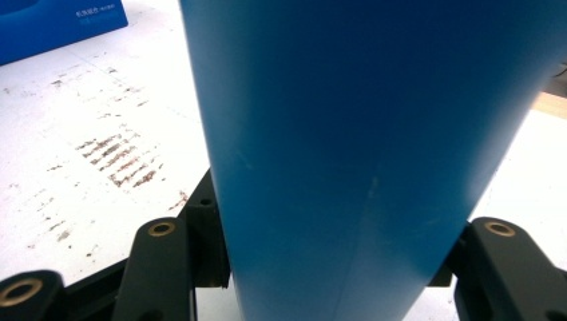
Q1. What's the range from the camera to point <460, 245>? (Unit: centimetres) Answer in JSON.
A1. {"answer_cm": 7.4}

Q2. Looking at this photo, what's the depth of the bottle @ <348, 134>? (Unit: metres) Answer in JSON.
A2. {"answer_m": 0.040}

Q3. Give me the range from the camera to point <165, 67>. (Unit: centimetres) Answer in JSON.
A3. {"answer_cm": 31.3}

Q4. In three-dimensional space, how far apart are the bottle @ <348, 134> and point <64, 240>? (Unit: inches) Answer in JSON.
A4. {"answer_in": 7.5}

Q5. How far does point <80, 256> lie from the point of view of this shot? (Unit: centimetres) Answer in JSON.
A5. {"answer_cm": 15.8}

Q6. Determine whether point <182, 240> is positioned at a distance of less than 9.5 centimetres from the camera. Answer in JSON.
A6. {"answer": true}

